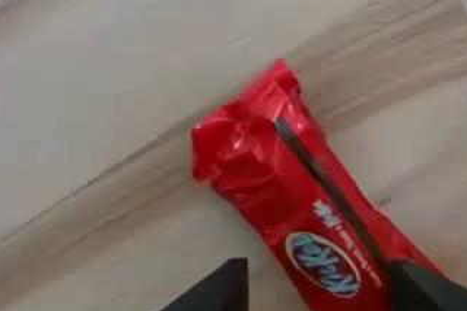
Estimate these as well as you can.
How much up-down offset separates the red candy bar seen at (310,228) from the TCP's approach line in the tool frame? up 0.4 inches
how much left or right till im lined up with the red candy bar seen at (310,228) left 0.1 inches
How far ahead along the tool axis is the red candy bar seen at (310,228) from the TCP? ~0.3 inches
